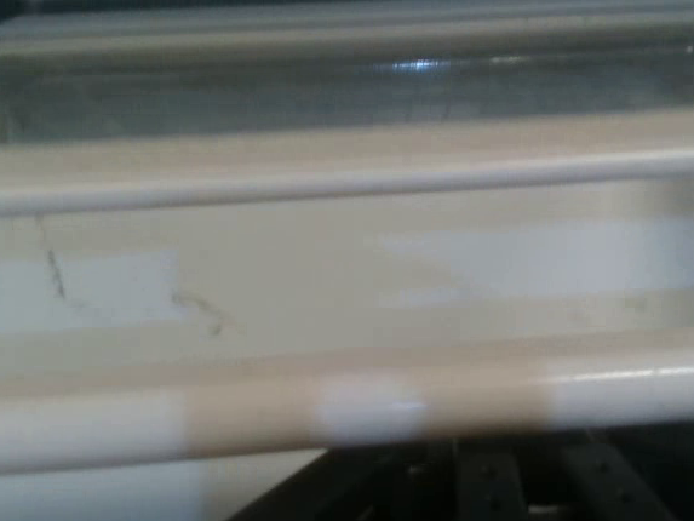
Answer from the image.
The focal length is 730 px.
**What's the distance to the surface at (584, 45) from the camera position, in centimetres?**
roughly 40.2 centimetres

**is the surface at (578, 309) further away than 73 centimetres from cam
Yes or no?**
no

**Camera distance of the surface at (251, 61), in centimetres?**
roughly 39.2 centimetres

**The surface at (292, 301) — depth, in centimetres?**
roughly 33.2 centimetres

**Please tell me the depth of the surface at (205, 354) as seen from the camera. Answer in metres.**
roughly 0.323 metres

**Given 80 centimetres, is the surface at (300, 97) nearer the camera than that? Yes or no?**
yes

